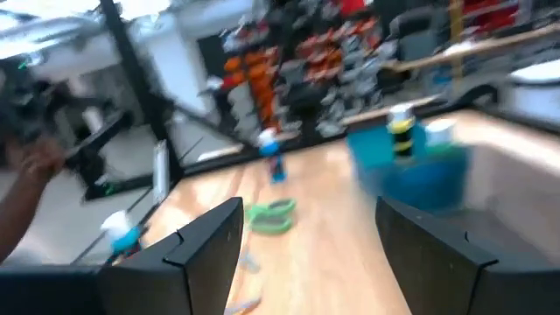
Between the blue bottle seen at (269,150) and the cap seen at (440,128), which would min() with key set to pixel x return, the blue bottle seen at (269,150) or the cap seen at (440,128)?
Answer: The blue bottle
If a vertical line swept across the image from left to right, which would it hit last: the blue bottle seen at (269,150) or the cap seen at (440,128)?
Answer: The cap
